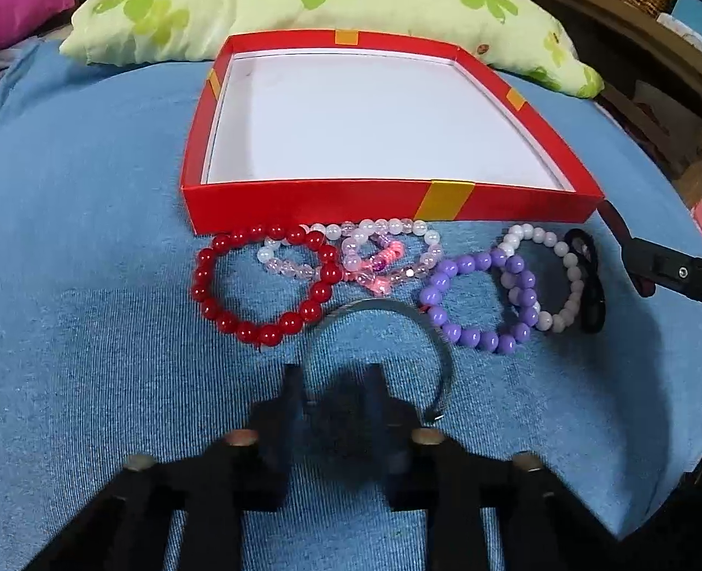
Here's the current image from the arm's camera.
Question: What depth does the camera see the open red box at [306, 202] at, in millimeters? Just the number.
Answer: 148

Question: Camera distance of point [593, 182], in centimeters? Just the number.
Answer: 19.0

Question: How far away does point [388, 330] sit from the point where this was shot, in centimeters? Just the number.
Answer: 14.2

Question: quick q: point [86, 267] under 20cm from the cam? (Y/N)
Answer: Y.

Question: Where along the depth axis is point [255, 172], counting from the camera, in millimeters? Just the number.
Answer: 179

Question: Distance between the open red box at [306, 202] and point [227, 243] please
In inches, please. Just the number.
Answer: 1.6

